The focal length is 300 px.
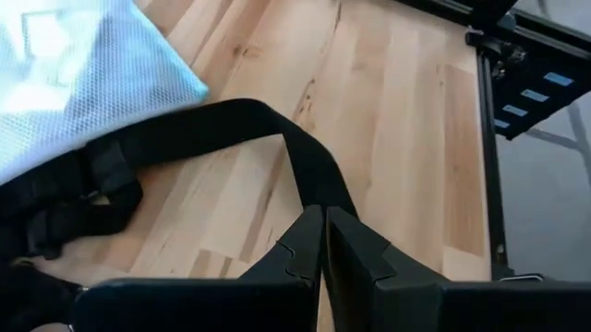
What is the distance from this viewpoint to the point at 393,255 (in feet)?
0.227

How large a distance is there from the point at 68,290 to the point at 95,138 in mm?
127

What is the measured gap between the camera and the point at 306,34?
1.314 feet

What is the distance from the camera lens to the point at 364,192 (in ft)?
1.012

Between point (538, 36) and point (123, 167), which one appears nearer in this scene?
point (123, 167)

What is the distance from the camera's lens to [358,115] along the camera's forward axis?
0.354 meters

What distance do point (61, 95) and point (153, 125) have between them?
0.079 meters

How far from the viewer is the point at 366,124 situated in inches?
13.75

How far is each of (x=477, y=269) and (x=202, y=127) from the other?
12.14 inches

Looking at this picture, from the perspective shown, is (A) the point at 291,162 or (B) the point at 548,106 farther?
(B) the point at 548,106

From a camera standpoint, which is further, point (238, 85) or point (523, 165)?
point (523, 165)

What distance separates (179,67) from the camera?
0.306 m

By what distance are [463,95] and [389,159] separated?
17.0cm

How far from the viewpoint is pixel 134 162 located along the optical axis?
26.6 cm

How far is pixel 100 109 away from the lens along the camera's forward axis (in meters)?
0.263

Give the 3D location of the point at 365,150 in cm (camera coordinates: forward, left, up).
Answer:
(33.2, -7.5, 2.0)

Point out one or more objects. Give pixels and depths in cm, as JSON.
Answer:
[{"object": "black strap", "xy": [318, 188], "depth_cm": 28.9}]

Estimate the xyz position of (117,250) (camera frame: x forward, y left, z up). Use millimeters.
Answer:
(239, 145, -66)
